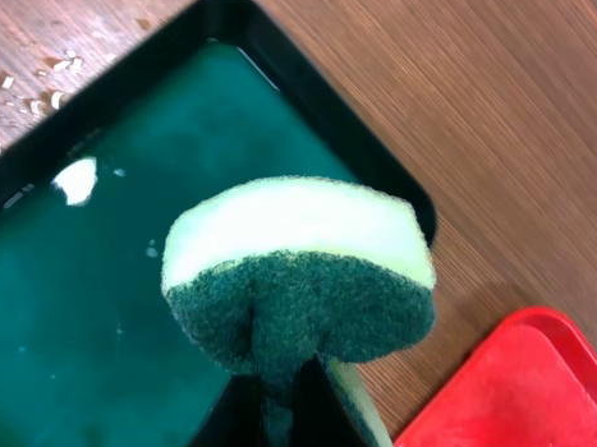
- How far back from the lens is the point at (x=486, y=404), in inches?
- 11.4 in
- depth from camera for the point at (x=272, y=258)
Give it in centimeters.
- 6.6 cm
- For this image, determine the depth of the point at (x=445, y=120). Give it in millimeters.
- 306 mm
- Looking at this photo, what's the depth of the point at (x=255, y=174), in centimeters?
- 25.4 cm
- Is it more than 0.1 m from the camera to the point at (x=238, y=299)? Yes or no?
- No
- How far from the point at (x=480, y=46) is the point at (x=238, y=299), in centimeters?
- 32.8 cm
